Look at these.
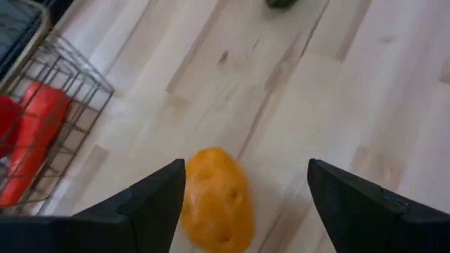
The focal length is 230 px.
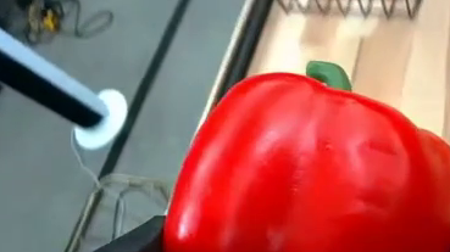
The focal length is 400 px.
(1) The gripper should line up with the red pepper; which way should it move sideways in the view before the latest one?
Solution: left
